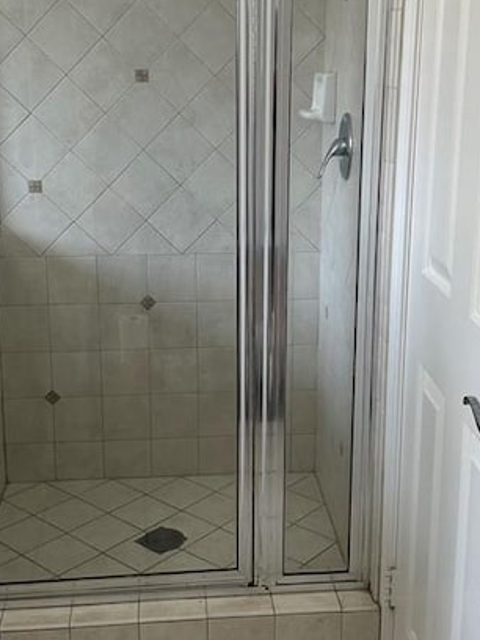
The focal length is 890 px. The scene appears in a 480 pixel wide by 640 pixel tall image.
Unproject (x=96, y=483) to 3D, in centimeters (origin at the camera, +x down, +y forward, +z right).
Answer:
(47, 257, -41)

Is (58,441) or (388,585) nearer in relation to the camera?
(388,585)

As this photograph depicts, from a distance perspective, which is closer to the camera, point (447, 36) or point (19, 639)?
point (447, 36)

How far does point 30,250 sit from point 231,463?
811mm

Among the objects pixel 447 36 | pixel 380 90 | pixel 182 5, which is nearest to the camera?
pixel 447 36

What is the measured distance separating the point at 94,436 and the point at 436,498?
1.20 meters

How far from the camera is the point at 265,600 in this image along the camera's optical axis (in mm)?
2143

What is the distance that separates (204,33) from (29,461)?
1.28 meters

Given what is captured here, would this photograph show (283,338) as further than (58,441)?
No

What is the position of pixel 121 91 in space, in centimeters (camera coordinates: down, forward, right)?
(-62, 239, -32)

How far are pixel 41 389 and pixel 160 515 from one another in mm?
488

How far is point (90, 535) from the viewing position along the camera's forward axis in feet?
7.84

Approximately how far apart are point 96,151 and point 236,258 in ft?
1.88

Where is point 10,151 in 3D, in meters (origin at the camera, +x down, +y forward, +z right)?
(-0.46, 2.39, -0.63)

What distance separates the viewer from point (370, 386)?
204 centimetres

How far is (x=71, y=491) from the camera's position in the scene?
254 centimetres

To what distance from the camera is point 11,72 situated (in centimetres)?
234

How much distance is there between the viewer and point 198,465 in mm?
2500

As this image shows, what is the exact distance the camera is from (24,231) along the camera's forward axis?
2.45 metres

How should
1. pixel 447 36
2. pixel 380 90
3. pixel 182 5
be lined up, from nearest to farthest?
pixel 447 36, pixel 380 90, pixel 182 5

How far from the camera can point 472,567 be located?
148 cm

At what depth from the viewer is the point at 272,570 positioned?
7.22 feet

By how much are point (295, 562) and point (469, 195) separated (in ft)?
3.74
